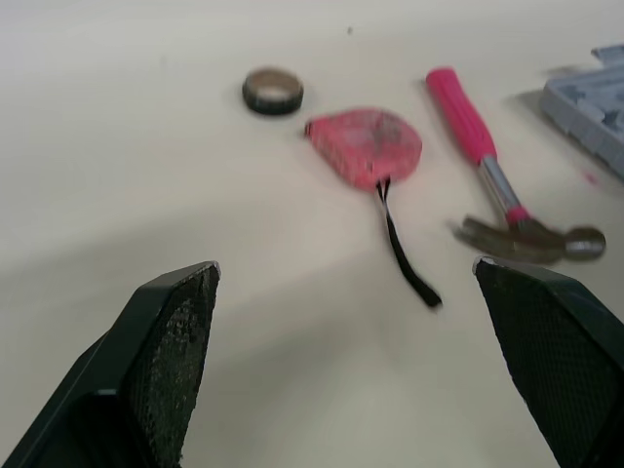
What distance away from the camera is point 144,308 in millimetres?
68

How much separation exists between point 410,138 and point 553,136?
0.113 metres

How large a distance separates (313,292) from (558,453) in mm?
101

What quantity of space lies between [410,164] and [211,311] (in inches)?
5.82

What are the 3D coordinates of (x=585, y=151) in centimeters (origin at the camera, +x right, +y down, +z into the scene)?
(17.9, -5.4, 25.2)

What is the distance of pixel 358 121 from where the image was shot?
0.722 feet

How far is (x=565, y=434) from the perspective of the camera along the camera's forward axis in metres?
0.069

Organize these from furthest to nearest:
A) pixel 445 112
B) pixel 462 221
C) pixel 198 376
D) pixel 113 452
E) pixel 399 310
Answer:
1. pixel 445 112
2. pixel 462 221
3. pixel 399 310
4. pixel 198 376
5. pixel 113 452

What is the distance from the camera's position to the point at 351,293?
16.2 cm

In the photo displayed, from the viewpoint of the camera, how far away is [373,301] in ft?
0.527

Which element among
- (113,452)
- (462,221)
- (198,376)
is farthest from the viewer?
(462,221)

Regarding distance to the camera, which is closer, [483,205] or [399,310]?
[399,310]

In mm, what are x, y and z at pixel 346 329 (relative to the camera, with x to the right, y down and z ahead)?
(13, 37, 150)

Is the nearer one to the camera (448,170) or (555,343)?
(555,343)

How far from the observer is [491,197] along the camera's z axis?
0.214 meters

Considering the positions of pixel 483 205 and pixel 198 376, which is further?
pixel 483 205

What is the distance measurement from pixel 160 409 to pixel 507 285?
0.077m

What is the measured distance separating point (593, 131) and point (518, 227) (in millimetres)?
124

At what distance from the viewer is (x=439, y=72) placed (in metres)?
0.268

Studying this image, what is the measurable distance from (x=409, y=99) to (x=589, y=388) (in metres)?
0.228

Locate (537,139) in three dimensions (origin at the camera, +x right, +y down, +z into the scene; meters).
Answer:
(0.146, -0.062, 0.250)

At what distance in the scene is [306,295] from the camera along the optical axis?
15.8 centimetres

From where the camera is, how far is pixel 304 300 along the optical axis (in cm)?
15.5
